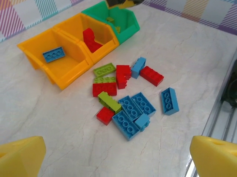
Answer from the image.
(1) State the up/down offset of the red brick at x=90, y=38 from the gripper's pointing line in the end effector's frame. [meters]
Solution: 0.014m up
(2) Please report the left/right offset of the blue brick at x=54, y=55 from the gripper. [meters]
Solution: 0.199m to the left
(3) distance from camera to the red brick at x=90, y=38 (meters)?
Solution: approximately 0.463m
